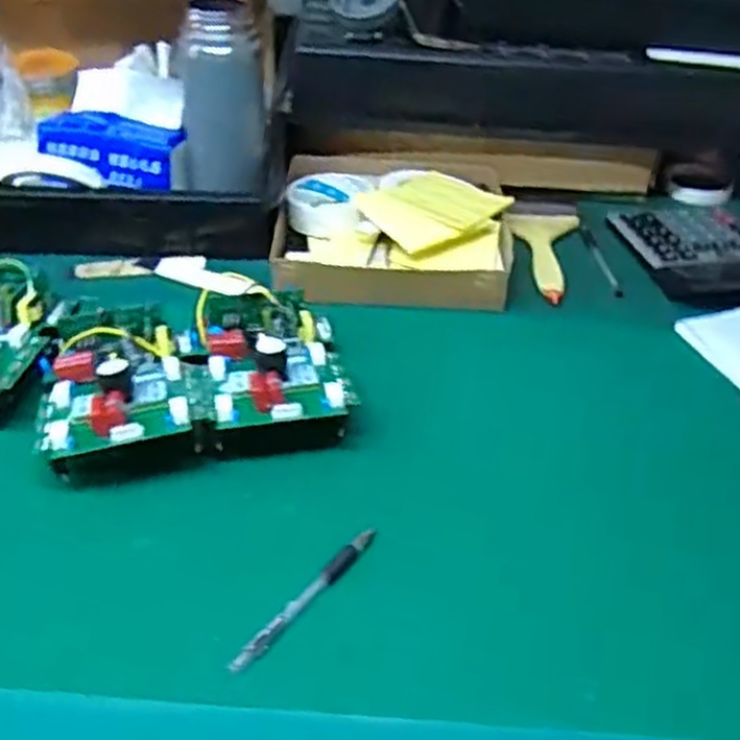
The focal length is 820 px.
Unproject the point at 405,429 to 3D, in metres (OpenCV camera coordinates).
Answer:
(0.028, 0.048, 0.655)

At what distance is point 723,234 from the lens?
87.0 centimetres

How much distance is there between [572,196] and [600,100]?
4.07 inches

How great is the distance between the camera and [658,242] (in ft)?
2.771

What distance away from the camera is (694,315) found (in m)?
0.754

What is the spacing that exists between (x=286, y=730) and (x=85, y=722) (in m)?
0.123

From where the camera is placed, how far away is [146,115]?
0.853m

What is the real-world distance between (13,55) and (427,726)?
31.22 inches

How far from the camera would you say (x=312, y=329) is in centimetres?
67.0

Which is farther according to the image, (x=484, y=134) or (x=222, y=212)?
(x=484, y=134)

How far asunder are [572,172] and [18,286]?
584mm

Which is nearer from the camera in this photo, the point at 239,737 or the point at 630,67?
the point at 239,737

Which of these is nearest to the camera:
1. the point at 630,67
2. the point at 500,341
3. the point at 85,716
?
the point at 85,716

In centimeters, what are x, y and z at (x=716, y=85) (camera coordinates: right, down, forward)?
(36.4, -29.9, 86.8)

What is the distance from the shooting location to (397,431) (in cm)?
65.4

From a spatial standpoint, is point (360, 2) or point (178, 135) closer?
point (178, 135)

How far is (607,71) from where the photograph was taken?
875 mm

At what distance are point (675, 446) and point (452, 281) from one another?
24.3cm

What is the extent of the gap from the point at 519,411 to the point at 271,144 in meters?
0.388

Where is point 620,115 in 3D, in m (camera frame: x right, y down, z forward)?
(0.272, -0.276, 0.895)

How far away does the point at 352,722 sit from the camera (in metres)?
0.518

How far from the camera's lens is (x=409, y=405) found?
2.198 ft

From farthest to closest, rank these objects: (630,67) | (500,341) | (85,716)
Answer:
(630,67), (500,341), (85,716)
